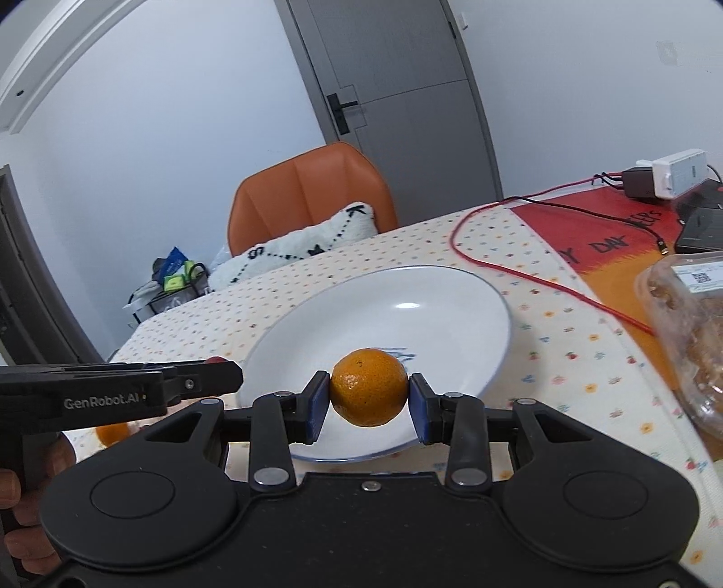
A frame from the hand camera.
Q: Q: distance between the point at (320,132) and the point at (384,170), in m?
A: 0.4 m
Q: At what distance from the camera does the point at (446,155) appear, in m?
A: 1.7 m
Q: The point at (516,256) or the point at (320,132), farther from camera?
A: the point at (320,132)
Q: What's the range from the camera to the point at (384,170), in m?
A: 1.8 m
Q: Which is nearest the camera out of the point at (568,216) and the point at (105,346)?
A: the point at (568,216)
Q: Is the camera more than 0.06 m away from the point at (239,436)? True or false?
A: true
